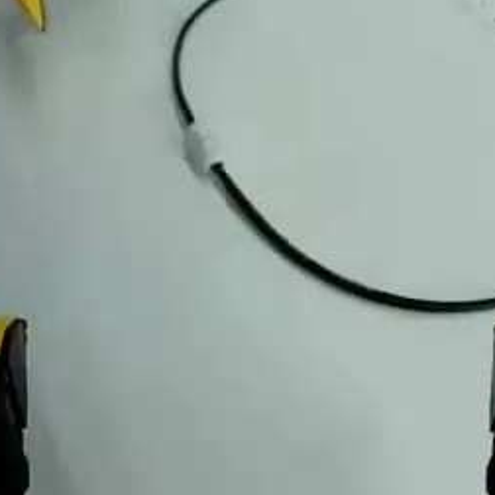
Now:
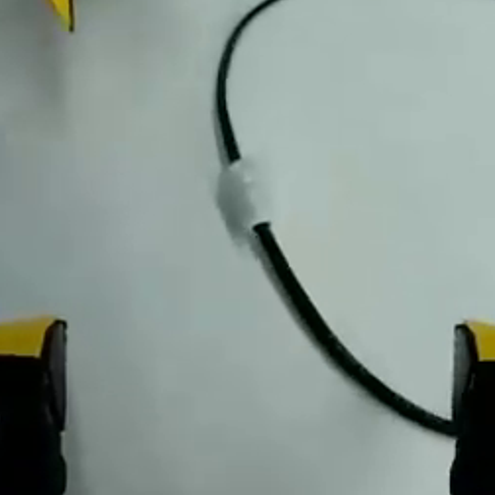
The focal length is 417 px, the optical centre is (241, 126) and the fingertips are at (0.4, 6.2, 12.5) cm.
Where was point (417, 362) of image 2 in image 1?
[361, 257]
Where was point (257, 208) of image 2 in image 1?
[212, 154]
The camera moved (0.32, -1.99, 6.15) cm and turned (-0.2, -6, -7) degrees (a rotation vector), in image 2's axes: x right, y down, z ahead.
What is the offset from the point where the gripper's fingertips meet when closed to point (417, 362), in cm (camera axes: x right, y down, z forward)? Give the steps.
Match in image 1: (361, 257)
Lens distortion: too large to triangulate
Depth by eye ≈ 14.0 cm
Right of the camera ≈ 7.2 cm
Down from the camera ≈ 9.7 cm
Offset = (right, down, depth) - fingertips = (7.2, 9.7, 14.0) - (0.4, 6.2, 12.5) = (6.8, 3.5, 1.5) cm
Between the fingers? no
